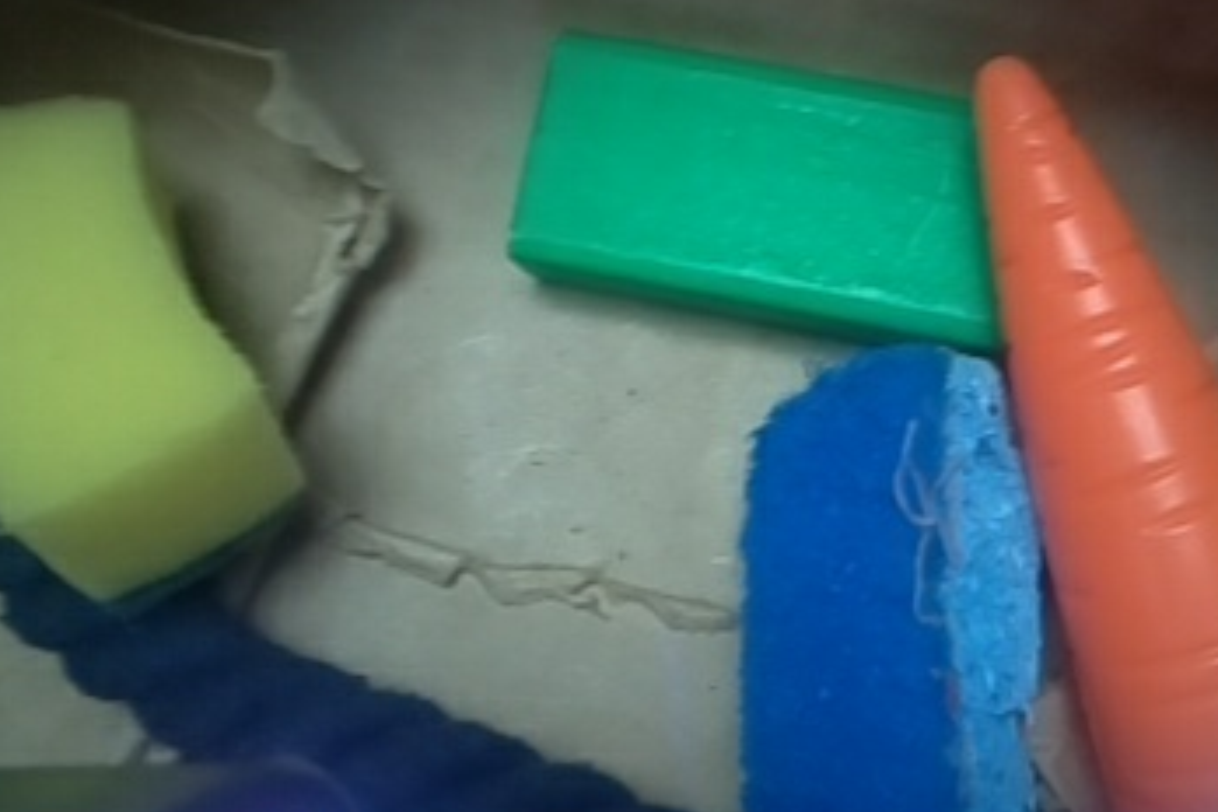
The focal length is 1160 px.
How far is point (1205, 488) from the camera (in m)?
0.117
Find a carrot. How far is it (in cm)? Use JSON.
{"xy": [1209, 652], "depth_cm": 11.6}
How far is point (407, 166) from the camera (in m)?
0.153
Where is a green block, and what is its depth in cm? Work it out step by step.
Pixel: (694, 180)
Edges: (750, 315), (793, 70)
Apparent size = √((793 − 750)² + (315 − 70)²) = 249 px
Real size ≈ 3.1 cm
Depth = focal length × real size ÷ apparent size = 1160 × 3.1 ÷ 249 = 14.4 cm
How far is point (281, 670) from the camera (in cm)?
12.7
